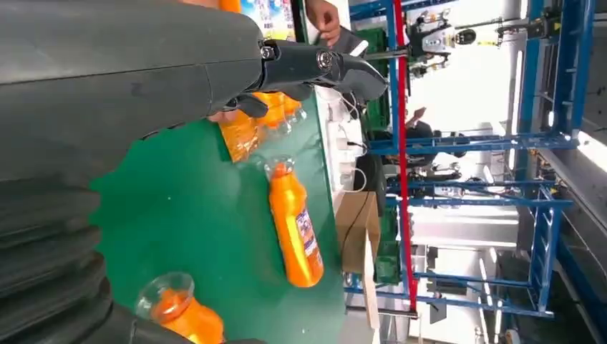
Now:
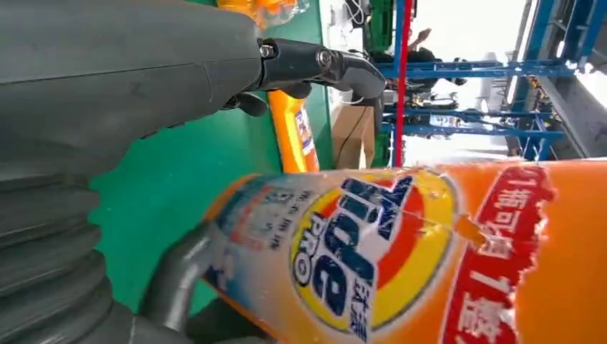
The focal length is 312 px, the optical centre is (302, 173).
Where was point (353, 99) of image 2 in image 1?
[354, 188]
